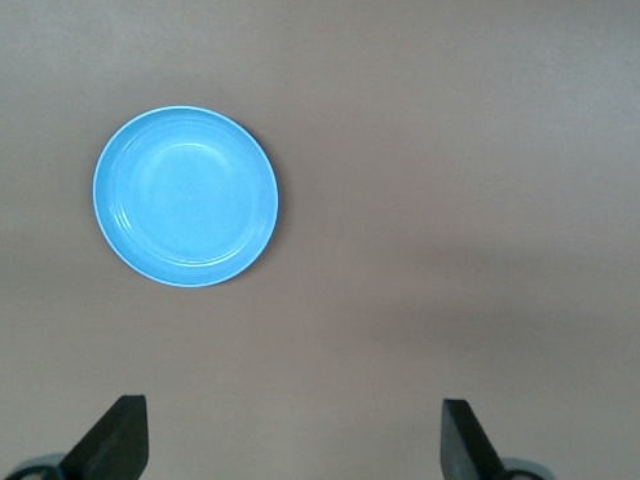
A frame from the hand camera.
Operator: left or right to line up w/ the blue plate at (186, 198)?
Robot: Left
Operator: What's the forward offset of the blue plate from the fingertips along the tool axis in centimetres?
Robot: 39.7 centimetres
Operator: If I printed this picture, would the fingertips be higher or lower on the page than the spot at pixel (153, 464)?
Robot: Higher
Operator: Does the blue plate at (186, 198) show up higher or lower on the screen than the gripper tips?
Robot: Higher
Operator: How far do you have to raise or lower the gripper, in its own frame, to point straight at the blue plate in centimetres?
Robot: Up by 4.4 centimetres
